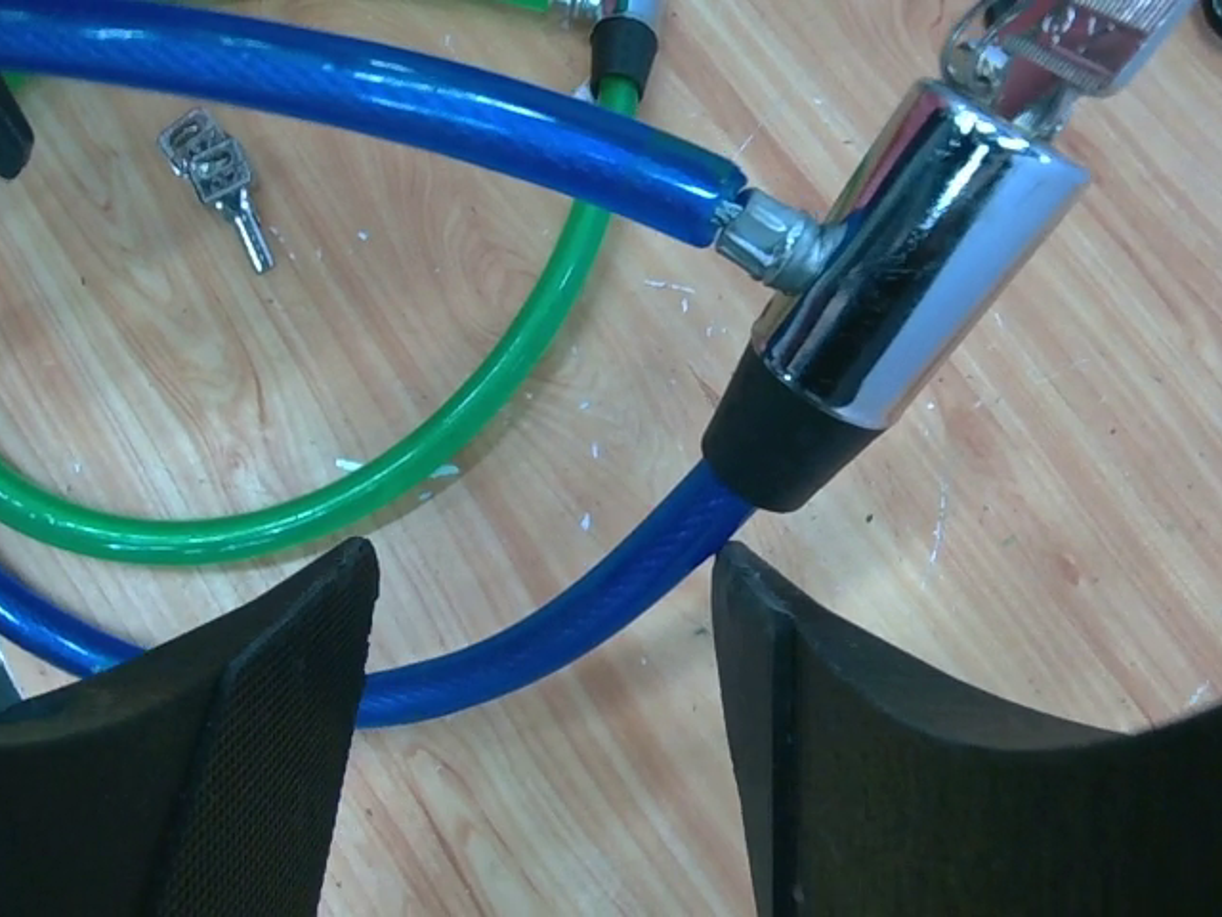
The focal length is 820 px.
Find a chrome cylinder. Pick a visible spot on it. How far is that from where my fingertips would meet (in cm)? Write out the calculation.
Where the fingertips would meet: pixel (545, 562), depth: about 14.9 cm
Chrome cylinder: pixel (953, 201), depth: about 10.2 cm
Forward = object depth - fingertip depth = 10.2 - 14.9 = -4.7 cm
Right of the fingertips: about 5.3 cm
Down from the fingertips: about -5.1 cm
Total distance = sqrt(forward^2 + right^2 + down^2) = sqrt((-4.7)^2 + 5.3^2 + (-5.1)^2) = 8.7 cm
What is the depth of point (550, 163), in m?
0.11
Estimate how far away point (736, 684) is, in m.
0.12
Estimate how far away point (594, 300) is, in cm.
25.0
